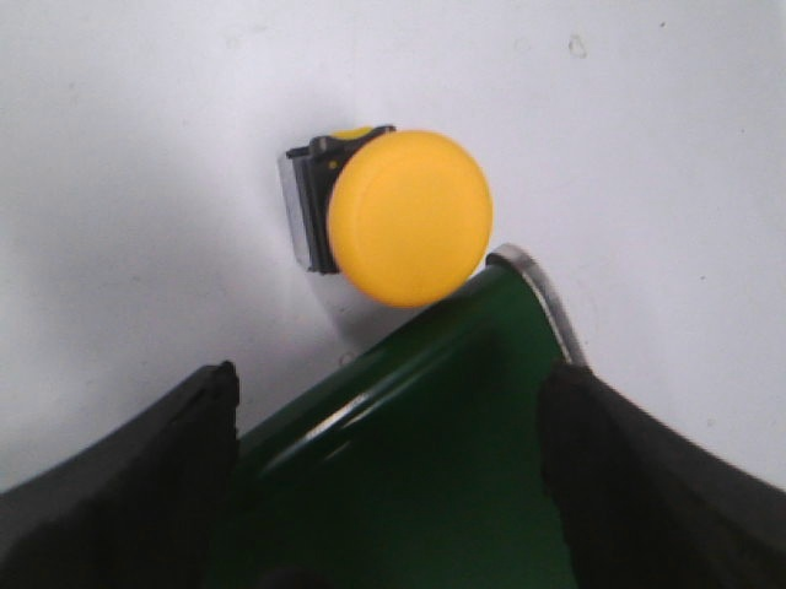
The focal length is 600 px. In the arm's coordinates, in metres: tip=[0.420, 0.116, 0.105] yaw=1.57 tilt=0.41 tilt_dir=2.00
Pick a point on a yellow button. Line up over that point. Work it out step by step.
Yellow button: at (410, 201)
Going straight down, the gripper lands at: (337, 377)
Gap right in the picture: about 0.012 m
Gap up in the picture: about 0.044 m
Picture right, in the arm's axes = (cos(yaw), sin(yaw)) = (cos(1.57), sin(1.57)) = (0.001, 1.000)
Picture up, in the arm's axes = (-sin(yaw), cos(yaw)) = (-1.000, 0.001)
Move = gap right * picture right + gap up * picture up = 0.012 * (0.001, 1.000) + 0.044 * (-1.000, 0.001) = (-0.044, 0.012) m
New position = tip + move = (0.420, 0.116) + (-0.044, 0.012) = (0.376, 0.128) m
Length of the move = sqrt((-0.044)^2 + 0.012^2) = 0.046 m
Lined up already (within 0.02 m)? 0.046 >= 0.02, so no
